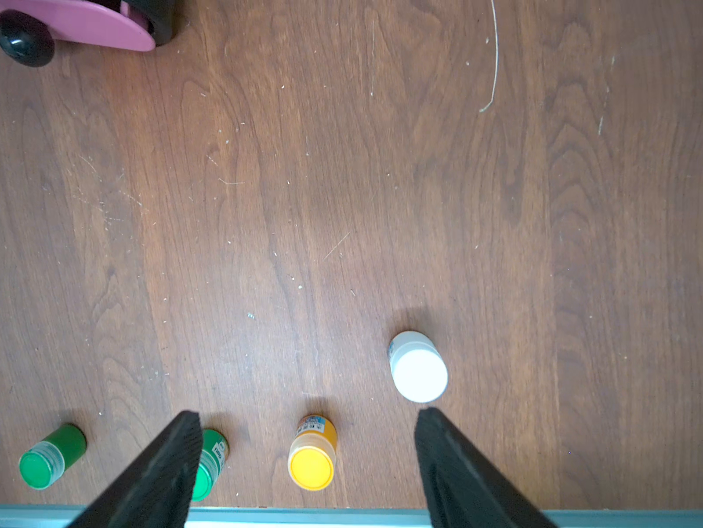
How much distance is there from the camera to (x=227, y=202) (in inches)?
8.52

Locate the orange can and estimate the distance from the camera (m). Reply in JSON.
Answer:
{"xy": [312, 467], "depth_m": 0.205}

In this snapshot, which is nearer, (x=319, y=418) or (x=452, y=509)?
(x=452, y=509)

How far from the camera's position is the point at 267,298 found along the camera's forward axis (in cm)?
22.4

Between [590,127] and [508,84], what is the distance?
5.6 centimetres

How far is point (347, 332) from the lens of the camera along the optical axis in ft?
0.740

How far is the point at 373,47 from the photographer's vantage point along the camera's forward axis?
20.0 centimetres

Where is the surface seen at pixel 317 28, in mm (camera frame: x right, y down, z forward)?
(-25, -150, 200)

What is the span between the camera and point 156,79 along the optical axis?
0.675ft

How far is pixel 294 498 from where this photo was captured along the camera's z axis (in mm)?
246

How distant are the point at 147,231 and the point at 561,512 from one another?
0.387 metres

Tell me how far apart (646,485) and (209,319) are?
0.332 metres

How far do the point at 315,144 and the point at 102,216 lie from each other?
0.610 feet

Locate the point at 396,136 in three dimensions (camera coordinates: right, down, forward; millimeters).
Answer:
(30, -82, 207)

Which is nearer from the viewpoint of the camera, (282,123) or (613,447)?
(282,123)

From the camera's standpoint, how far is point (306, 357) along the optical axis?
0.229m

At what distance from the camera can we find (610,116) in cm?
20.3

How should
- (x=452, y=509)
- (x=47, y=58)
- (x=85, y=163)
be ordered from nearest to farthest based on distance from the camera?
(x=452, y=509) → (x=47, y=58) → (x=85, y=163)
